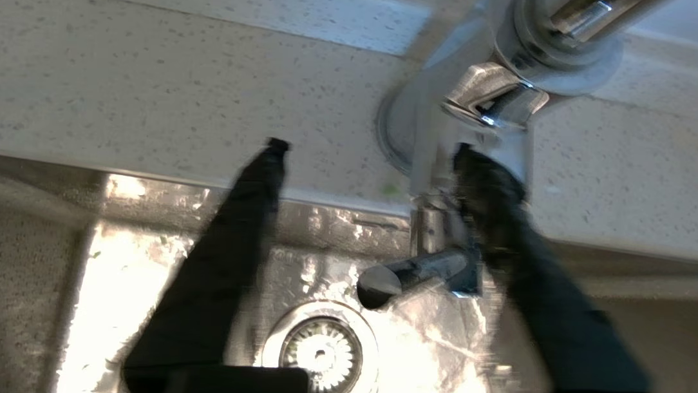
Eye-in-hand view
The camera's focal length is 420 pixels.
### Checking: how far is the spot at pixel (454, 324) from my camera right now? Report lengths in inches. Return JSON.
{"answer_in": 16}

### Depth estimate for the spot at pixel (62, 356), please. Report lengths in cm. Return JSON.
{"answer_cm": 34}

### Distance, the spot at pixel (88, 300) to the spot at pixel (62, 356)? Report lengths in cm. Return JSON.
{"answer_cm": 5}

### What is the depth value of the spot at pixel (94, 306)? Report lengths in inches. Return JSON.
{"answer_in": 14}

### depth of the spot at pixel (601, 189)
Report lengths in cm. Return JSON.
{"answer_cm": 24}

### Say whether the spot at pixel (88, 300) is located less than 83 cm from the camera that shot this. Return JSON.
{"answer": true}

